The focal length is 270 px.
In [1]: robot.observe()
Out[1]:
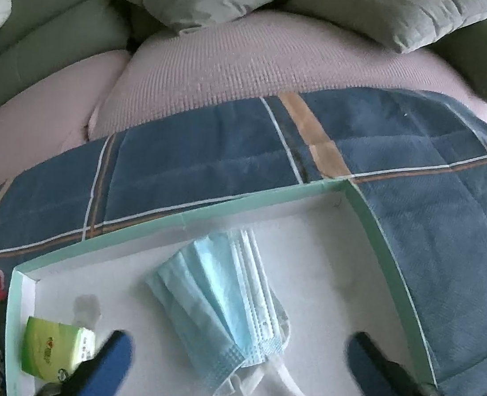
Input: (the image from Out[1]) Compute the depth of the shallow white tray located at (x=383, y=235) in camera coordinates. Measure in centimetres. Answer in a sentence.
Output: The shallow white tray located at (x=383, y=235) lies at roughly 15.4cm from the camera.
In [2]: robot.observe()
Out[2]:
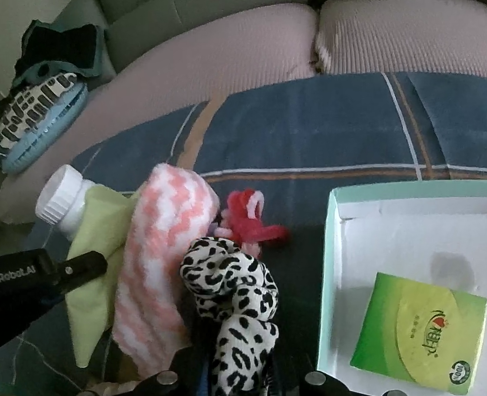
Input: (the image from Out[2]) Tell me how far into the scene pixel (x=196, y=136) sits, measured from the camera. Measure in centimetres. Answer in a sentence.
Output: Judging by eye, pixel (x=196, y=136) is 28.4cm from the camera.
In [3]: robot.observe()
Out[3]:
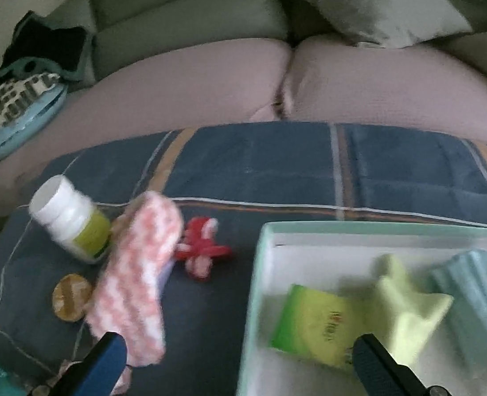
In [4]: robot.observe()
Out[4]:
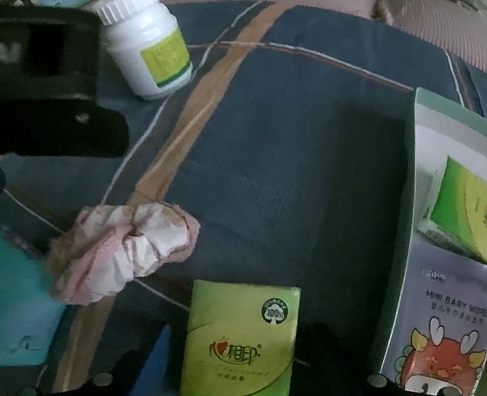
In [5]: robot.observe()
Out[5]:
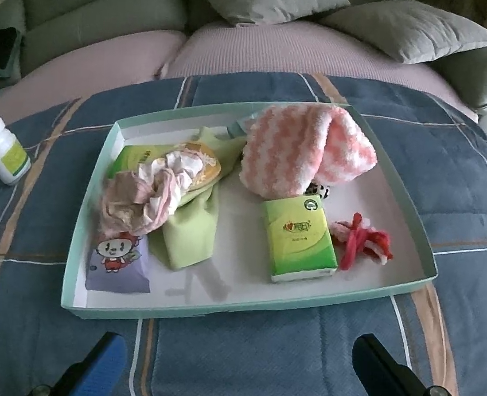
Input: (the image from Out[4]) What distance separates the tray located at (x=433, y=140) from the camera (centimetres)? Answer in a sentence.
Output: Seen from the camera, the tray located at (x=433, y=140) lies at a depth of 15.2cm.
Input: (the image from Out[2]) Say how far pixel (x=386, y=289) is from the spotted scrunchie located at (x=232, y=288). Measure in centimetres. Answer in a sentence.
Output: The Euclidean distance from pixel (x=386, y=289) to the spotted scrunchie located at (x=232, y=288) measures 7.0cm.
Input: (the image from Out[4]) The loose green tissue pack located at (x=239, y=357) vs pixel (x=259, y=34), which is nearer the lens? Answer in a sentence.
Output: Depth-wise, of the loose green tissue pack located at (x=239, y=357) and pixel (x=259, y=34), the nearer is the loose green tissue pack located at (x=239, y=357).
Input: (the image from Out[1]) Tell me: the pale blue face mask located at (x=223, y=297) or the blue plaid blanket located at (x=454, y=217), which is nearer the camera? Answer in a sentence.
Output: The nearer to the camera, of the pale blue face mask located at (x=223, y=297) and the blue plaid blanket located at (x=454, y=217), is the pale blue face mask.
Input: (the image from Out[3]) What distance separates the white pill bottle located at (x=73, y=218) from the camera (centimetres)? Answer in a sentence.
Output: From where the picture was taken, the white pill bottle located at (x=73, y=218) is about 22.0cm away.
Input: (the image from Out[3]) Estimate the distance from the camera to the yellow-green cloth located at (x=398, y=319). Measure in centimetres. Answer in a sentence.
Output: The camera sees the yellow-green cloth located at (x=398, y=319) at a depth of 12.3cm.
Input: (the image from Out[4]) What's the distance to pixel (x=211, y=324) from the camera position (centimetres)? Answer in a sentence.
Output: The distance between the camera and pixel (x=211, y=324) comes out to 10.0cm.
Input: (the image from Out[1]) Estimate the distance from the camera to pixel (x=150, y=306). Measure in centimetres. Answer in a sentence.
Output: The distance between the lens and pixel (x=150, y=306) is 16.8cm.
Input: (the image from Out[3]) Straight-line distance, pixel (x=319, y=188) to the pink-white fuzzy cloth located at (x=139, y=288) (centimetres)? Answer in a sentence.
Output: Pixel (x=319, y=188) and the pink-white fuzzy cloth located at (x=139, y=288) are 18.2cm apart.
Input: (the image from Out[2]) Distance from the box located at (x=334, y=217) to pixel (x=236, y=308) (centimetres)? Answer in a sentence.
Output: Going straight from pixel (x=236, y=308) to the box located at (x=334, y=217) covers 7.5cm.
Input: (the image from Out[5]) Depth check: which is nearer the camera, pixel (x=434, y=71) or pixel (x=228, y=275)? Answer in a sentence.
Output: Of pixel (x=434, y=71) and pixel (x=228, y=275), the lower depth value goes to pixel (x=228, y=275).
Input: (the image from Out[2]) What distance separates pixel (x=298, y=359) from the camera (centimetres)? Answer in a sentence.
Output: Measured from the camera, pixel (x=298, y=359) is 8.0cm away.
